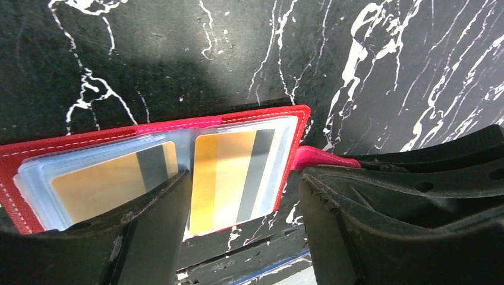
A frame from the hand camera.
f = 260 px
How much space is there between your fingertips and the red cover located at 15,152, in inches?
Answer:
4.1 inches
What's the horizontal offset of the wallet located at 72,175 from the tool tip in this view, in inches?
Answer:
3.1 inches left
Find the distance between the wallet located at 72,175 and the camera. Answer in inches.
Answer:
4.6 inches
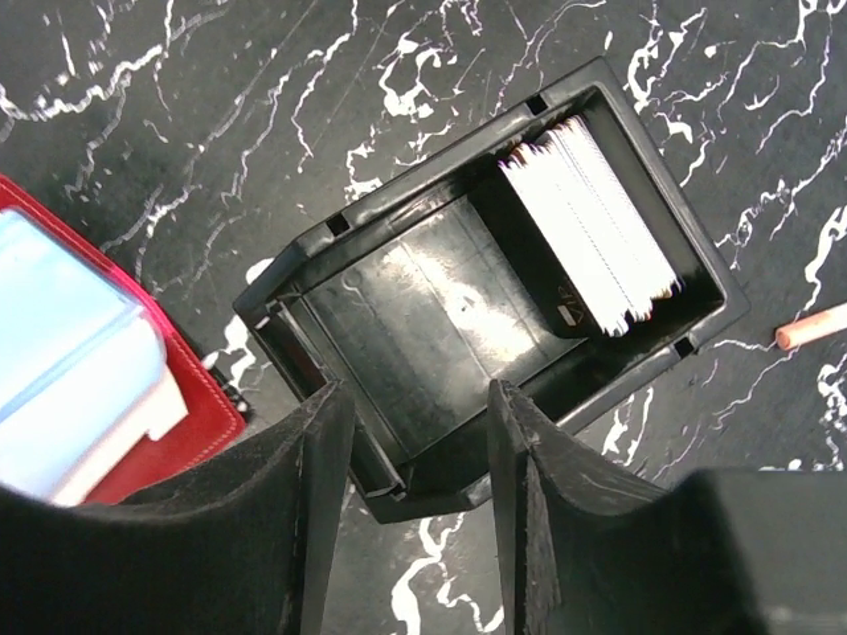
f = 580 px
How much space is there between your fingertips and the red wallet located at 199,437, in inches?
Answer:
6.7 inches
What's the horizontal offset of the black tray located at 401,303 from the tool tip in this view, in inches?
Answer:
0.5 inches left
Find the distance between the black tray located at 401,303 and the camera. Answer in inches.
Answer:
11.4 inches
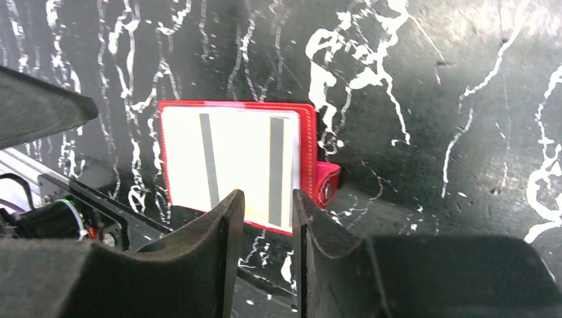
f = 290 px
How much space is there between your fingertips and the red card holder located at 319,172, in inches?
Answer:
2.6 inches
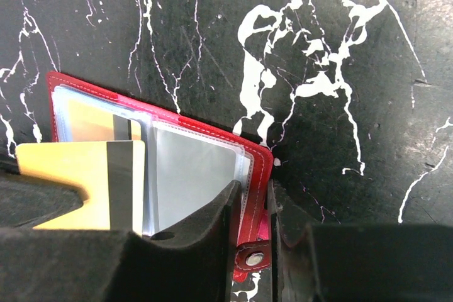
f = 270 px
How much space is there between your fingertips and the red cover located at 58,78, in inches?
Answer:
5.7 inches
